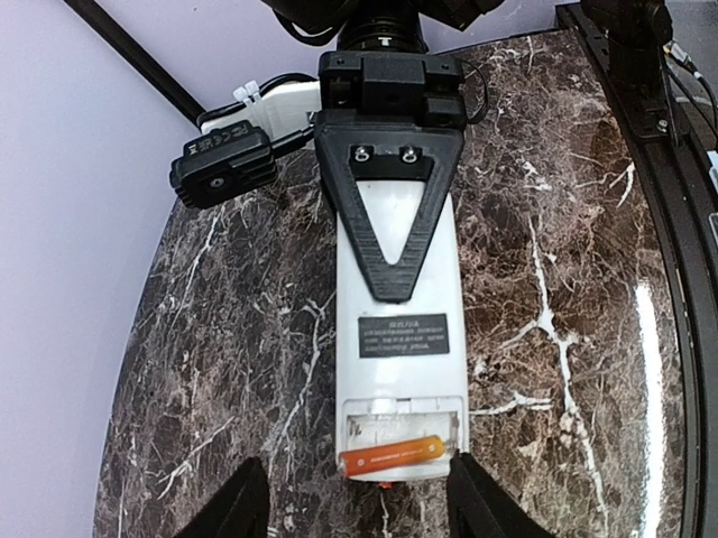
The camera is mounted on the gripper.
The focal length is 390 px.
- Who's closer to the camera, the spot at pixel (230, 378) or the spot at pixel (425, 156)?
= spot at pixel (425, 156)
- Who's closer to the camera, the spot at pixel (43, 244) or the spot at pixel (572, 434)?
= spot at pixel (572, 434)
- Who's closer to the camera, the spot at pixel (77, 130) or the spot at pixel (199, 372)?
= spot at pixel (199, 372)
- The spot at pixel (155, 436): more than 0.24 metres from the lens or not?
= yep
